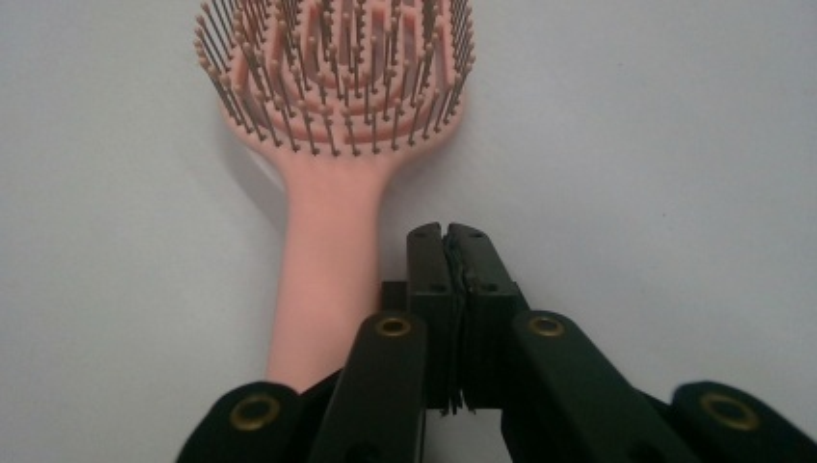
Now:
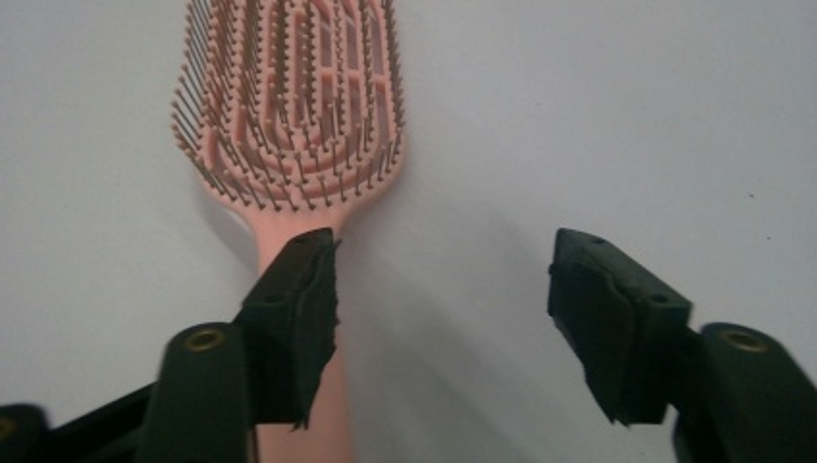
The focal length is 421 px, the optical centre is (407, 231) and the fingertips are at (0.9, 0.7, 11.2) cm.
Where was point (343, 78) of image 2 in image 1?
[398, 12]
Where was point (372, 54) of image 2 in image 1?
out of view
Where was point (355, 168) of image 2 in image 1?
[409, 114]
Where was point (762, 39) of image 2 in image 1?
out of view
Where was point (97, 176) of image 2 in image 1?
[106, 102]
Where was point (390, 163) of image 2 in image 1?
[449, 112]
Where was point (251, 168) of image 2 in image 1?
[285, 103]
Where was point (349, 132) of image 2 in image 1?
[403, 71]
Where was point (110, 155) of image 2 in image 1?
[123, 78]
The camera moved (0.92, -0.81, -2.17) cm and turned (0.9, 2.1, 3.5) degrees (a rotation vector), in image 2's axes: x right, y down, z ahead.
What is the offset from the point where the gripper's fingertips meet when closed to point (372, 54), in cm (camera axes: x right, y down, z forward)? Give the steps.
Same point in image 1: out of view, so can't triangulate
Depth ~ 16.3 cm
Right of the camera = (x - centre x) * depth / focal length = (372 - 407) * 16.3 / 421 = -1.4 cm
Down from the camera = (y - centre y) * depth / focal length = (54 - 231) * 16.3 / 421 = -6.9 cm
From the fingertips = (right, down, depth) - fingertips = (-1.4, -6.9, 16.3) - (0.9, 0.7, 11.2) = (-2.3, -7.6, 5.1) cm
Between the fingers? no
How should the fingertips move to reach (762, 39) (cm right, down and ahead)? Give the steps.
Same point in image 1: out of view, so can't triangulate
Depth ~ 19.6 cm
Right of the camera ~ 16.7 cm
Down from the camera ~ -9.0 cm
From the fingertips = (right, down, depth) - fingertips = (16.7, -9.0, 19.6) - (0.9, 0.7, 11.2) = (15.8, -9.7, 8.4) cm
Between the fingers? no
